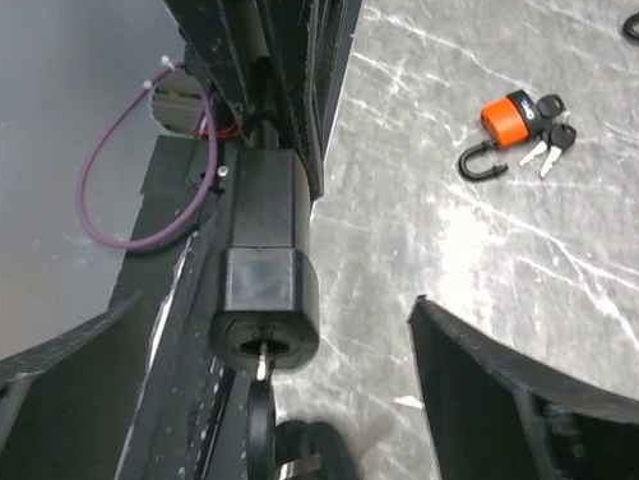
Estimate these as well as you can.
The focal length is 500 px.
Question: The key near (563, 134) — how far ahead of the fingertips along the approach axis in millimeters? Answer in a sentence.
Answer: Only counting the approach direction, the key near (563, 134) is forward of the fingertip plane by 294 mm.

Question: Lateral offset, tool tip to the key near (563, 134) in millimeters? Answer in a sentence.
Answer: Compared with the fingertips, the key near (563, 134) sits off to the side by 247 mm right.

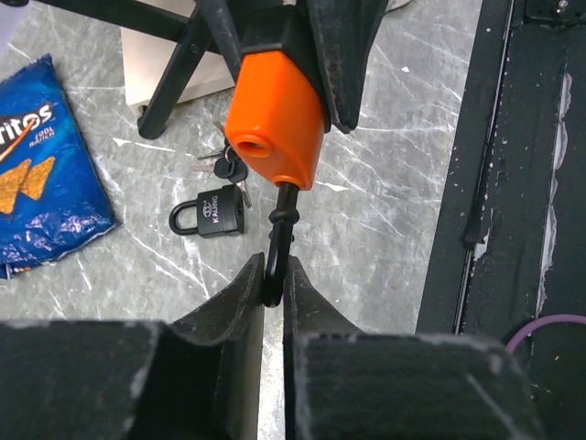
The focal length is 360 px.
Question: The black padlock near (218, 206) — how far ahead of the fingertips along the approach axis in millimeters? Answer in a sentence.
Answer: Only counting the approach direction, the black padlock near (218, 206) is forward of the fingertip plane by 186 mm.

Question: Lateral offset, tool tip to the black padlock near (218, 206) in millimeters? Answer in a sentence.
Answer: Compared with the fingertips, the black padlock near (218, 206) sits off to the side by 78 mm left.

